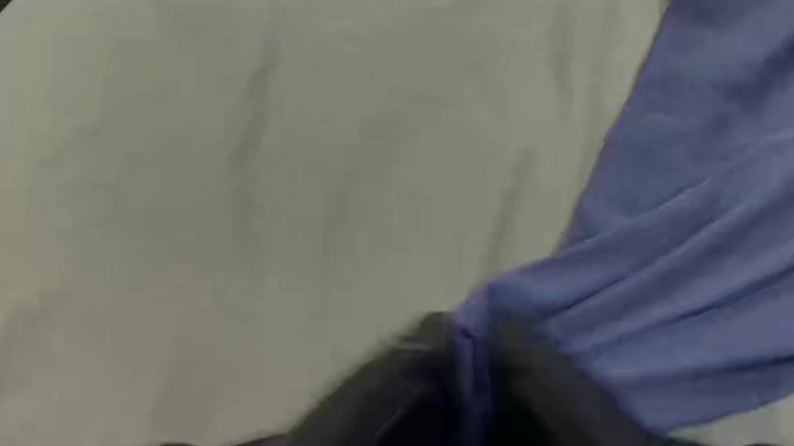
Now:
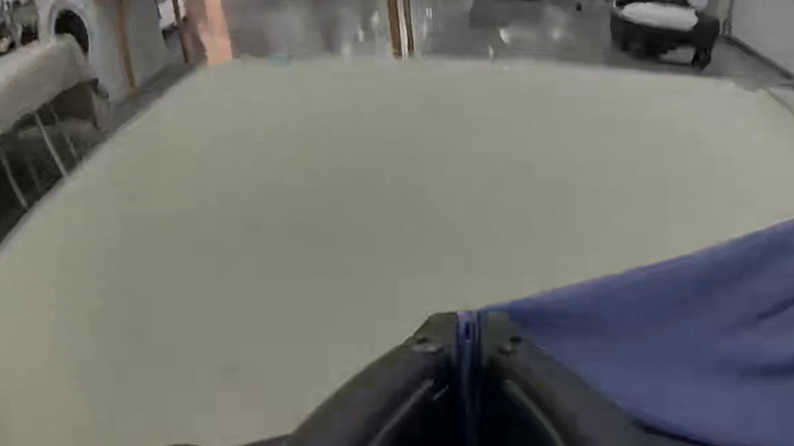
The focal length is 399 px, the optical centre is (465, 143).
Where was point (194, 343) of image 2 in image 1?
[151, 20]
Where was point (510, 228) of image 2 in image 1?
out of view
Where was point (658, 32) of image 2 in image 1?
out of view
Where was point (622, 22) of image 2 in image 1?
out of view
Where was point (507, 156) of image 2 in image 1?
out of view
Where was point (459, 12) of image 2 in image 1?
out of view
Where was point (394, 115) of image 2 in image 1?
out of view
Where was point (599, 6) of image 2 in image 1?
out of view
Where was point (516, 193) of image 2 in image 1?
out of view
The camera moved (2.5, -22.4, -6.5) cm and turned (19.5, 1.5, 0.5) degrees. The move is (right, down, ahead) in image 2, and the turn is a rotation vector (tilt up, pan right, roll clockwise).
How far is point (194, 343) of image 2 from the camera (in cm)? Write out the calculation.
In image 1: (151, 20)
Lens distortion: too large to triangulate
Depth by eye ~ 32.8 cm
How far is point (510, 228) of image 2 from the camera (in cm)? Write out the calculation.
In image 1: out of view, so can't triangulate
Depth by eye ~ 49.9 cm
